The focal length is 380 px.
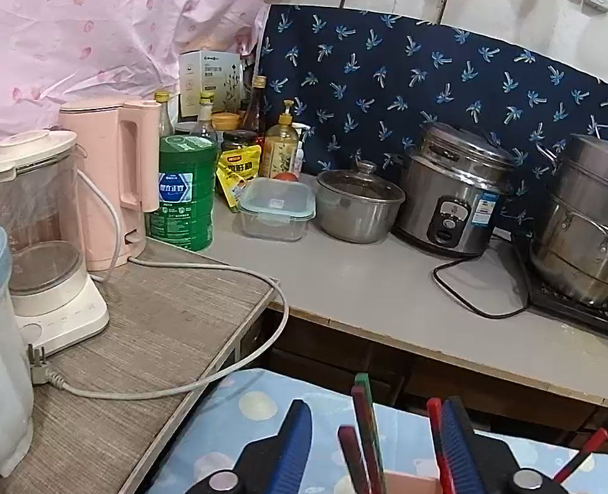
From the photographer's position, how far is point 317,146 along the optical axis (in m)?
1.121

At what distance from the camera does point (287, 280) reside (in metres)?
0.622

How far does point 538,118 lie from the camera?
821mm

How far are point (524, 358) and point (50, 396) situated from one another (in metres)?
0.656

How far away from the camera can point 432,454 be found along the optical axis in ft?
1.258

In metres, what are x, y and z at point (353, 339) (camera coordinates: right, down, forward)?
(0.087, 0.164, 0.664)

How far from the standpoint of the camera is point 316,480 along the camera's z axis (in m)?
0.345

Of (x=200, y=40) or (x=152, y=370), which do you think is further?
(x=200, y=40)

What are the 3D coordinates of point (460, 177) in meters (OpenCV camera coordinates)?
(0.301, -0.146, 0.706)

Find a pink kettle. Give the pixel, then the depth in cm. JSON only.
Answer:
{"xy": [109, 184], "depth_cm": 48.2}

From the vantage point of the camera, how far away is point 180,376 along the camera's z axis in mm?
377

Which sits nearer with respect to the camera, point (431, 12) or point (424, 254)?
point (424, 254)

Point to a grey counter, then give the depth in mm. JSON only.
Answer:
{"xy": [404, 301], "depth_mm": 615}

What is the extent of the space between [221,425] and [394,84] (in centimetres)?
89.9

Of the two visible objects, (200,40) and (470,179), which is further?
(200,40)

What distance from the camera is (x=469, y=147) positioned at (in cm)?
69.0

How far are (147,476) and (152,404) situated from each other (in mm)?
84

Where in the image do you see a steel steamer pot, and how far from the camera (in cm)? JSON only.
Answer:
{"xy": [604, 221], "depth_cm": 54.4}

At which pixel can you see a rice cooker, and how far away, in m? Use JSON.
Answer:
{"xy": [451, 196], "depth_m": 0.721}

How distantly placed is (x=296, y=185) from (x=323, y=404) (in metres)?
0.515

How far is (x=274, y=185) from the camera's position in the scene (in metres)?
0.822
